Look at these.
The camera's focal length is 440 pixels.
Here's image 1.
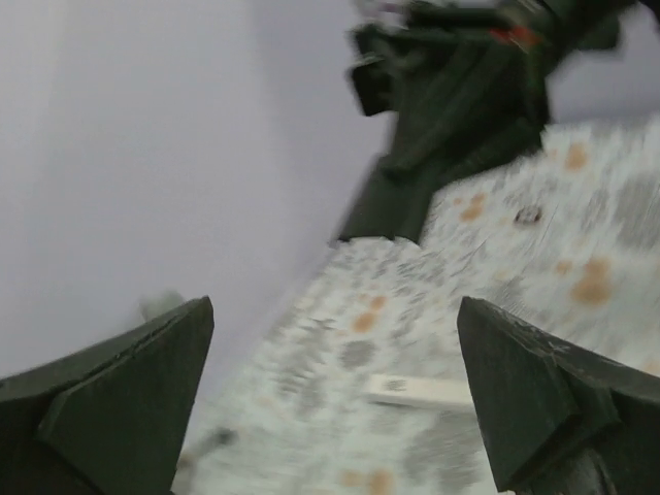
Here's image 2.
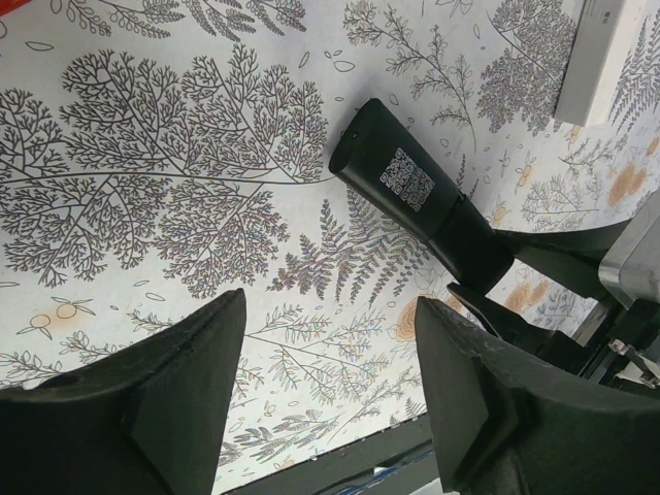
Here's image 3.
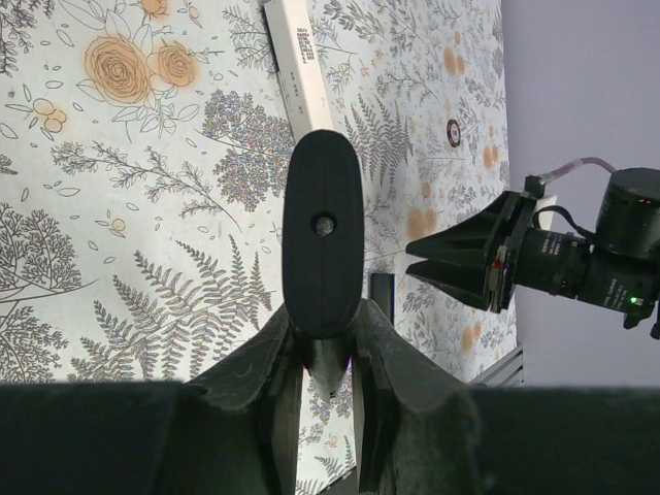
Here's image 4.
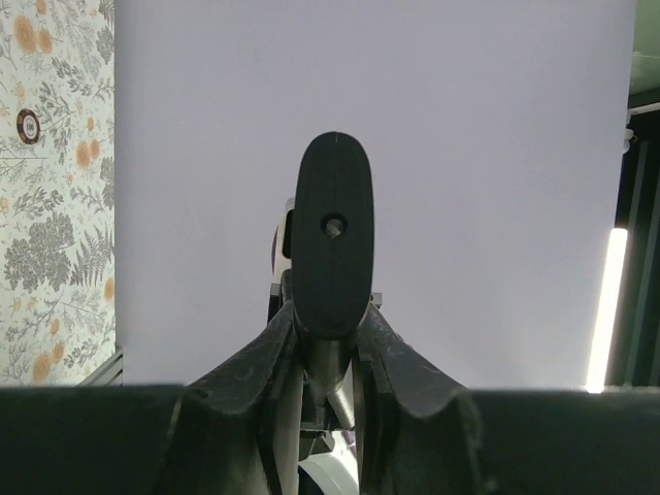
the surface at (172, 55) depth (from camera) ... 781 mm
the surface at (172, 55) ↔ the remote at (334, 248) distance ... 820 mm
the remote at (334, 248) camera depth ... 86 mm
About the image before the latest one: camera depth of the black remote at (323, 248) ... 86 mm
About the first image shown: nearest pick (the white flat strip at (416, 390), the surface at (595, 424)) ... The surface at (595, 424)
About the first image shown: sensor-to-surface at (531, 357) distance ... 92 mm
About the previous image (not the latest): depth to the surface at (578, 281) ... 379 mm
